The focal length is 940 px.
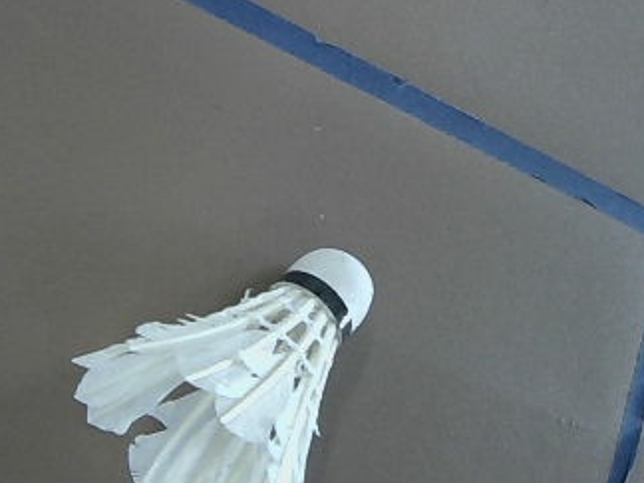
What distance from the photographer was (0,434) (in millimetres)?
240

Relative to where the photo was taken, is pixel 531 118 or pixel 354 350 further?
pixel 531 118

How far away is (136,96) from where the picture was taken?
26.2 centimetres

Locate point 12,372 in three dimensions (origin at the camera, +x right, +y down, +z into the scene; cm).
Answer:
(-8.0, 3.4, 24.2)

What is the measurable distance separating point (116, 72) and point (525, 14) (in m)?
0.147

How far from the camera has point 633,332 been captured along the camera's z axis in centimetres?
33.5

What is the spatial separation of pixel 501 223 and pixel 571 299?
1.50 inches

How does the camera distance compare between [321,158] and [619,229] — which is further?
[619,229]

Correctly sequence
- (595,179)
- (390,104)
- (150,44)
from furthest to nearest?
(595,179) > (390,104) > (150,44)

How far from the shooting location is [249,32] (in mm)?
278

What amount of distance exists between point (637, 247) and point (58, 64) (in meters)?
0.210

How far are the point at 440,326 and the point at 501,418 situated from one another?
3.8 cm

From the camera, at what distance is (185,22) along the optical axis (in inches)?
10.60

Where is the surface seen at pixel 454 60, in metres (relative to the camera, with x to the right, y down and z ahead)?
(0.044, -0.060, 0.310)

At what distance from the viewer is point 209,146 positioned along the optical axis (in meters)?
0.270

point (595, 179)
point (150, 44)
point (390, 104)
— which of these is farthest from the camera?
point (595, 179)

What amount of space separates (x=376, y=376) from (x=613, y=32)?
0.515 ft

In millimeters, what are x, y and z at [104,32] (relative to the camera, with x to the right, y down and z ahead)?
(-61, -58, 259)

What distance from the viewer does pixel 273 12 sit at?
281 millimetres

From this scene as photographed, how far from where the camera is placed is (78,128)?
25.4 cm

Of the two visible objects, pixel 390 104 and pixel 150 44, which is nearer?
pixel 150 44

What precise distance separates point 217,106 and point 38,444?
106mm

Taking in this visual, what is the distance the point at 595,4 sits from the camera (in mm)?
339
